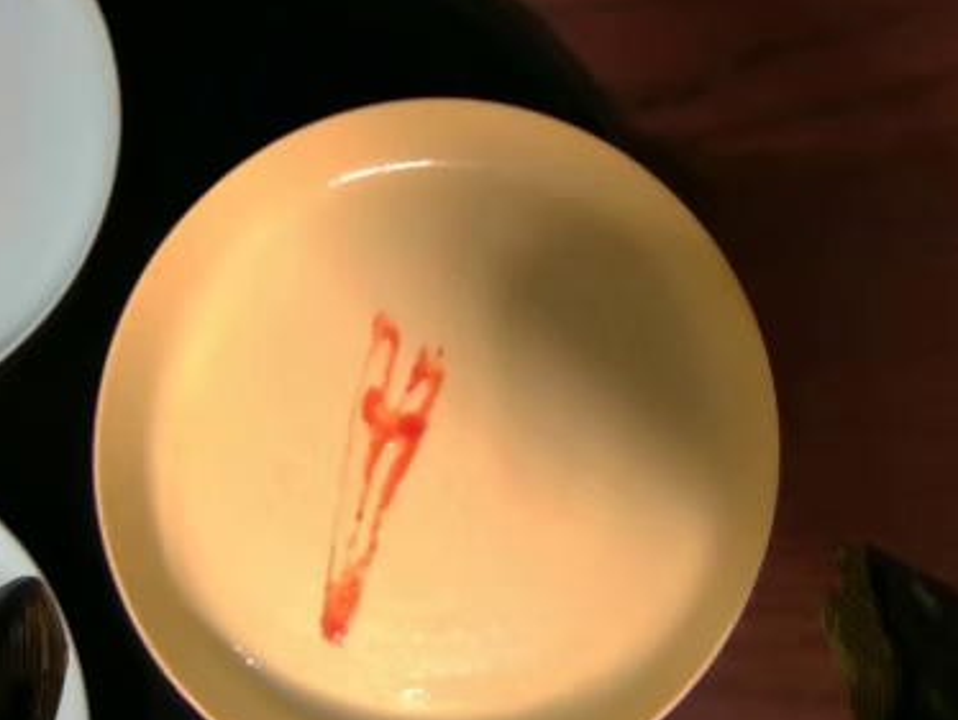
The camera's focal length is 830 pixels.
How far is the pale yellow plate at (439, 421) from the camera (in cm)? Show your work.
Physical size ≈ 18.1 cm
Edge pixels: (96, 445), (774, 445)
Size in the image = 774 − 96 = 678 px
Depth = focal length × physical size / size in the image = 830 × 18.1 / 678 = 22.2 cm
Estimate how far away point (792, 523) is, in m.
0.240
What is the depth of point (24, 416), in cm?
25.6
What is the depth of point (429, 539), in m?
0.235
